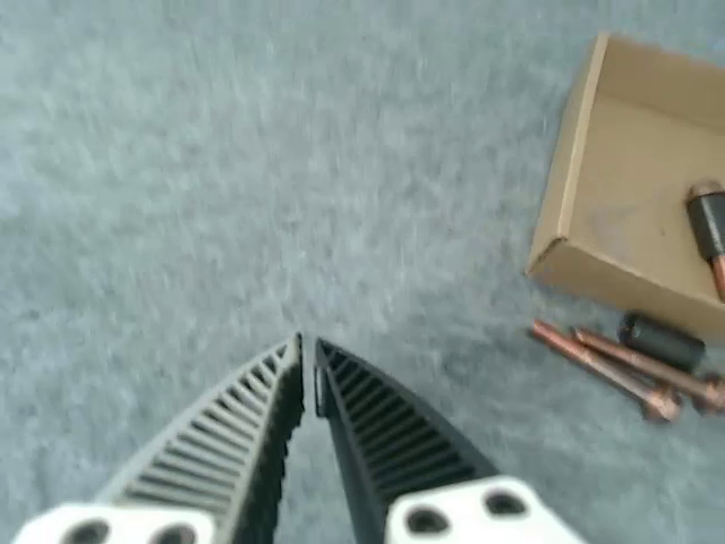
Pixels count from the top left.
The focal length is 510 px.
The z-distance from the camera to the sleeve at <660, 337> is 23.1 centimetres.
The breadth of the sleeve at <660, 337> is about 1.7 centimetres.
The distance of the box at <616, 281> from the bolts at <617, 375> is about 4.2 centimetres.
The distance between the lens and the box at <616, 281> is 22.8 centimetres.
